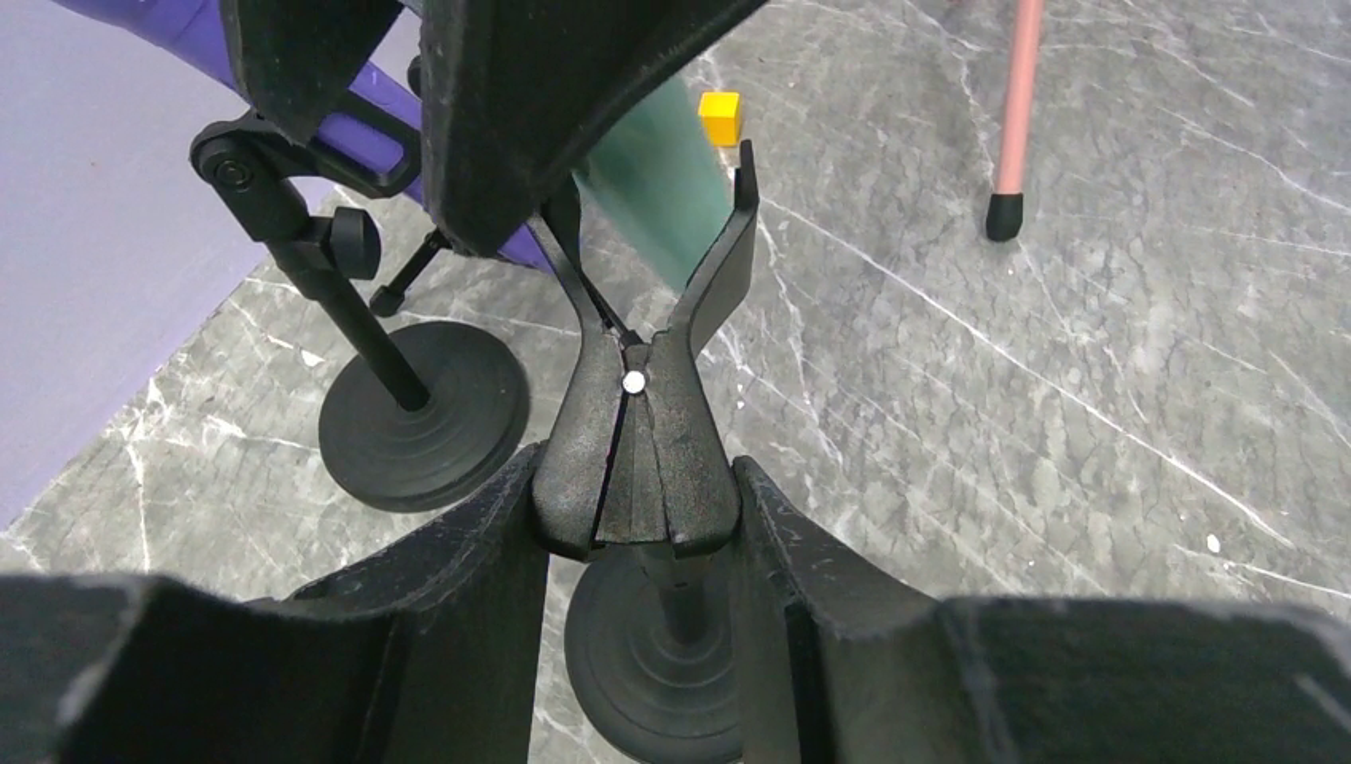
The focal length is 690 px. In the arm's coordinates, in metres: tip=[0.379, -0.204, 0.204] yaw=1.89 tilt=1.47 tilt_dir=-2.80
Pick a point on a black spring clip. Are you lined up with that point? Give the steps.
Black spring clip: at (639, 420)
Going straight down, the gripper lands at: (645, 466)
Offset right in the picture ≈ 0.003 m
Offset up in the picture ≈ -0.005 m, ignoring height (the point only appears above the landing spot because of the viewpoint)
Picture right, in the arm's axes = (cos(yaw), sin(yaw)) = (cos(1.89), sin(1.89)) = (-0.314, 0.949)
Picture up, in the arm's axes = (-sin(yaw), cos(yaw)) = (-0.949, -0.314)
Move = offset right * picture right + offset up * picture up = 0.003 * (-0.314, 0.949) + (-0.005) * (-0.949, -0.314) = (0.004, 0.004) m
Target = tip + move = (0.379, -0.204) + (0.004, 0.004) = (0.383, -0.200) m
Length of the move = sqrt(0.004^2 + 0.004^2) = 0.006 m
Lined up (within 0.02 m)? 0.006 < 0.02, so yes
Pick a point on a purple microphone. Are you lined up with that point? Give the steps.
Purple microphone: at (176, 40)
Going straight down, the gripper lands at: (645, 466)
Offset right in the picture ≈ -0.130 m
Offset up in the picture ≈ 0.116 m
Picture right, in the arm's axes = (cos(yaw), sin(yaw)) = (cos(1.89), sin(1.89)) = (-0.314, 0.949)
Picture up, in the arm's axes = (-sin(yaw), cos(yaw)) = (-0.949, -0.314)
Move = offset right * picture right + offset up * picture up = -0.130 * (-0.314, 0.949) + 0.116 * (-0.949, -0.314) = (-0.069, -0.160) m
Target = tip + move = (0.379, -0.204) + (-0.069, -0.160) = (0.310, -0.364) m
Length of the move = sqrt((-0.069)^2 + (-0.160)^2) = 0.174 m
Lined up (within 0.02 m)? 0.174 >= 0.02, so no
